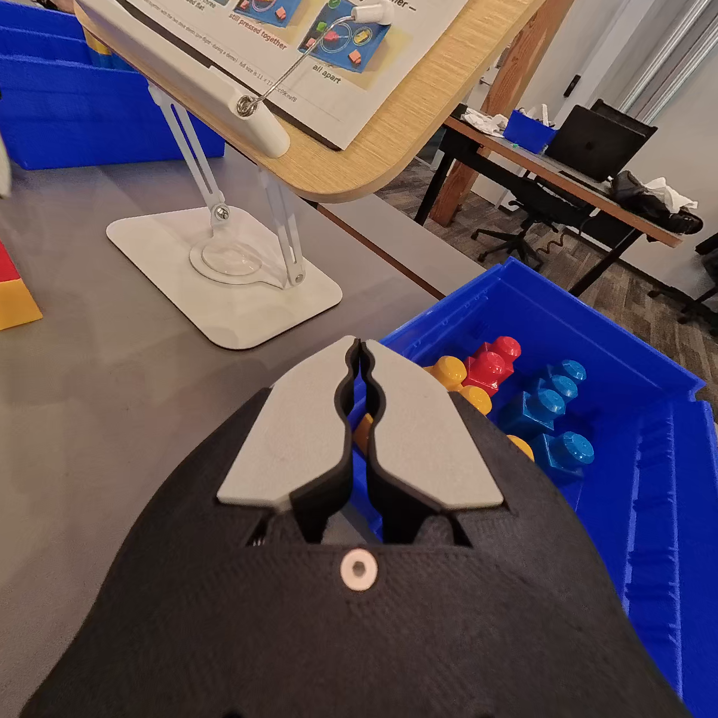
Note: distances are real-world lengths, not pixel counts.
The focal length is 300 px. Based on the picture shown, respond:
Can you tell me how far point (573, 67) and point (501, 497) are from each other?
417.1 centimetres

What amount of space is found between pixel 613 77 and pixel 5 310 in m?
4.488

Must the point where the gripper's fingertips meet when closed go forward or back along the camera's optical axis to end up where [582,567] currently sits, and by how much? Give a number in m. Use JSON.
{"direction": "back", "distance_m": 0.090}

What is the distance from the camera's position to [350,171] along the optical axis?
0.162m

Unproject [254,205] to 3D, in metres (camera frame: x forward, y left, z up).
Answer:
(0.443, 0.154, 0.226)

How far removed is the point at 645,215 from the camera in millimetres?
1187

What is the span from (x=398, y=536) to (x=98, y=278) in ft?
1.095

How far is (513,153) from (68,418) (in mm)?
1622

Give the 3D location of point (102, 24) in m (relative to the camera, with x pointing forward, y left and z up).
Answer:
(0.210, 0.179, 0.233)

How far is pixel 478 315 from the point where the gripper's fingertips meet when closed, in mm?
280

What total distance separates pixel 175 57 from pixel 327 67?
8.7cm

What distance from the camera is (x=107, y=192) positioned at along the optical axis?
14.30 inches

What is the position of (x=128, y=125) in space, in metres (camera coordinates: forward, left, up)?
(0.383, 0.293, 0.297)

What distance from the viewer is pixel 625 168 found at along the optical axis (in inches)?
123.32

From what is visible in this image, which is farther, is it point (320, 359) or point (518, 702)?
point (320, 359)

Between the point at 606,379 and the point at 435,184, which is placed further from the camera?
the point at 435,184

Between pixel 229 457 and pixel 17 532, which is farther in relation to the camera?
pixel 17 532

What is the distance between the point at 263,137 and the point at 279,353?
0.169m

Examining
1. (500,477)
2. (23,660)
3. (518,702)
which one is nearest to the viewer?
(518,702)

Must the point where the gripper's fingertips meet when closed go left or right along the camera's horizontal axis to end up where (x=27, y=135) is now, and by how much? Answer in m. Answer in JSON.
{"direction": "left", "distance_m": 0.356}

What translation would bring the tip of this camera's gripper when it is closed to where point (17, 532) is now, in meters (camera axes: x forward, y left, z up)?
(0.014, 0.181, -0.099)

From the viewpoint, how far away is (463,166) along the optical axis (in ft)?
7.785

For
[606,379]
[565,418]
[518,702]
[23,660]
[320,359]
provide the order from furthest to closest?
[565,418]
[606,379]
[23,660]
[320,359]
[518,702]

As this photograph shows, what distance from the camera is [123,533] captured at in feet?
0.563

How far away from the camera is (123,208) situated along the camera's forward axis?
0.352 metres

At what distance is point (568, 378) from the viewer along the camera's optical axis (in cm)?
29.1
